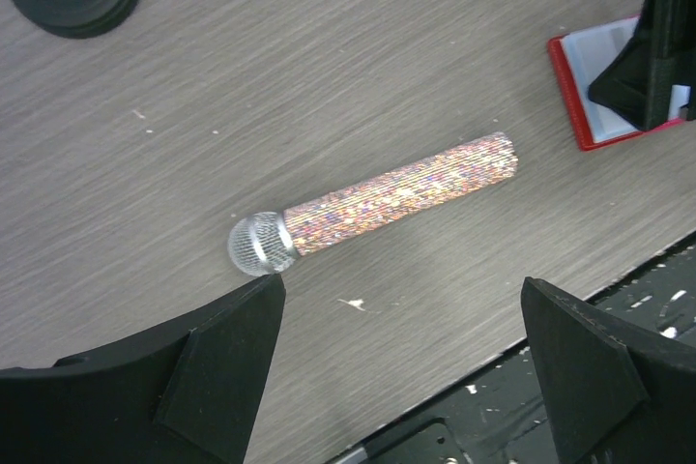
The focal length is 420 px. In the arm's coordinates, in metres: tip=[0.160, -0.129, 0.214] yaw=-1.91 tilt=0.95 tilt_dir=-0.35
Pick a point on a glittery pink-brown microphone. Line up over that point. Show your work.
Glittery pink-brown microphone: at (274, 237)
Going straight down, the gripper lands at: (398, 272)
Gap right in the image ≈ -0.091 m
Gap up in the image ≈ 0.027 m
Image right, in the arm's axes = (cos(yaw), sin(yaw)) = (cos(-1.91), sin(-1.91)) = (-0.333, -0.943)
Image up, in the arm's axes = (-sin(yaw), cos(yaw)) = (0.943, -0.333)
Move = gap right * image right + gap up * image up = -0.091 * (-0.333, -0.943) + 0.027 * (0.943, -0.333) = (0.056, 0.077) m
New position = tip + move = (0.160, -0.129) + (0.056, 0.077) = (0.216, -0.052) m
Distance to move = sqrt(0.056^2 + 0.077^2) = 0.095 m
Already lined up (within 0.02 m)? 0.095 >= 0.02, so no
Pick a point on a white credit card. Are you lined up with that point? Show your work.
White credit card: at (594, 43)
Going straight down, the gripper lands at: (398, 272)
Gap right in the image ≈ 0.170 m
Gap up in the image ≈ 0.198 m
Image right, in the arm's axes = (cos(yaw), sin(yaw)) = (cos(-1.91), sin(-1.91)) = (-0.333, -0.943)
Image up, in the arm's axes = (-sin(yaw), cos(yaw)) = (0.943, -0.333)
Move = gap right * image right + gap up * image up = 0.170 * (-0.333, -0.943) + 0.198 * (0.943, -0.333) = (0.130, -0.226) m
New position = tip + move = (0.160, -0.129) + (0.130, -0.226) = (0.290, -0.355) m
Distance to move = sqrt(0.130^2 + (-0.226)^2) = 0.261 m
Lined up (within 0.02 m)? 0.261 >= 0.02, so no
